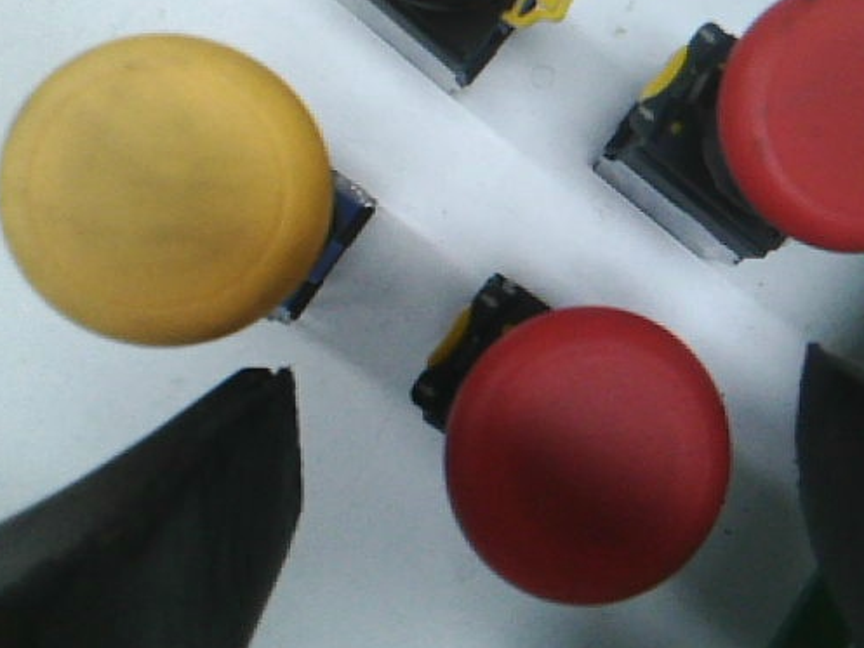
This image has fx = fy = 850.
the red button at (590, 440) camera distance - 4.4 in
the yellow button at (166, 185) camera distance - 4.0 in
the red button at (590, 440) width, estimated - 1.5 in
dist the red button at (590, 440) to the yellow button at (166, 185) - 2.4 in
